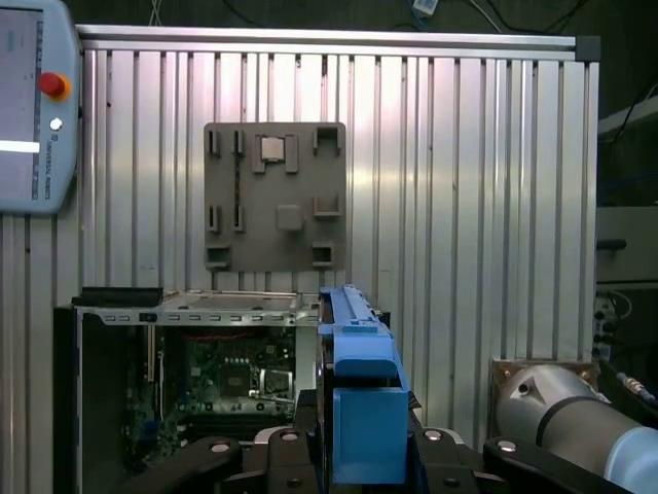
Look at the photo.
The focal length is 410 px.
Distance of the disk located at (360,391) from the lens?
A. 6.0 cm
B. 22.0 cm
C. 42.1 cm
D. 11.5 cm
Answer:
D.
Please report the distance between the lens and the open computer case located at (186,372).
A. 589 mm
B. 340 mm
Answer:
A.
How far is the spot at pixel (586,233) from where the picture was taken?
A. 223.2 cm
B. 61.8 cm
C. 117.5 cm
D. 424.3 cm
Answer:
B.
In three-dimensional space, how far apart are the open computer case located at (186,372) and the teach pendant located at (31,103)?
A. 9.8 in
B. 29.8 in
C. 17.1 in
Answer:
C.
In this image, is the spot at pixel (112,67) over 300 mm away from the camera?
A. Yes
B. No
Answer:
A.
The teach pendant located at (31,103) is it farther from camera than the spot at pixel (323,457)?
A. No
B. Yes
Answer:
B.
